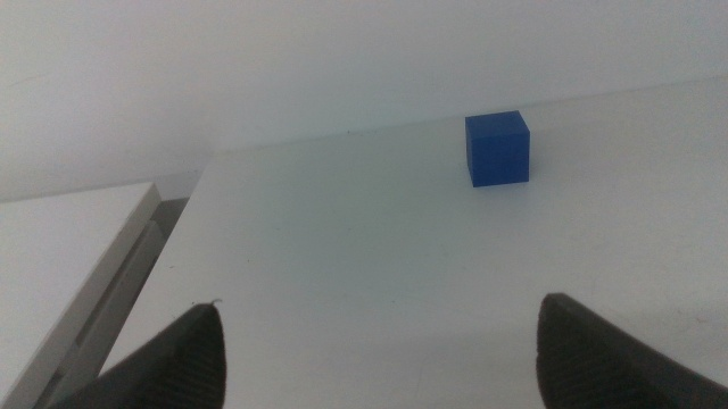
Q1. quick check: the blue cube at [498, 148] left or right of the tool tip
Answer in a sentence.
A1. To center on the blue cube at [498, 148], the arm must translate right.

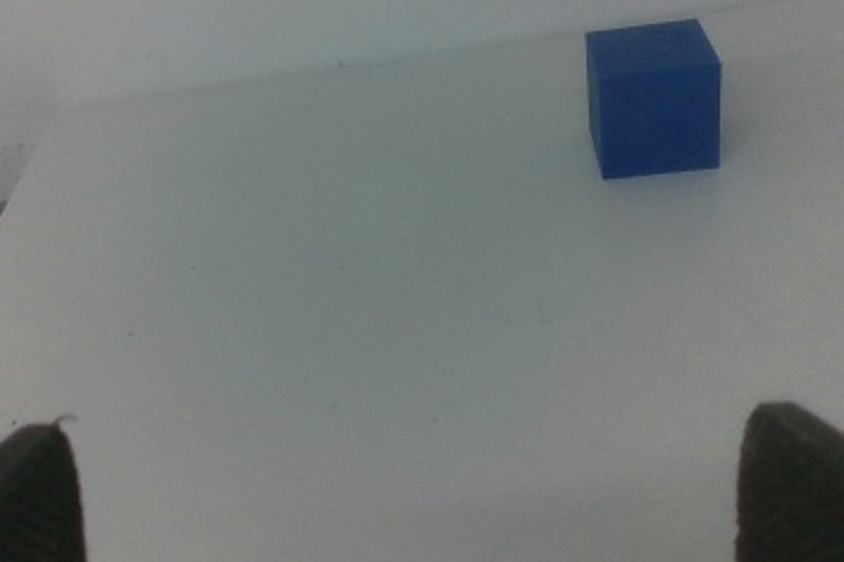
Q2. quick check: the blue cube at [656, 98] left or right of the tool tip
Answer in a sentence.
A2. To center on the blue cube at [656, 98], the arm must translate right.

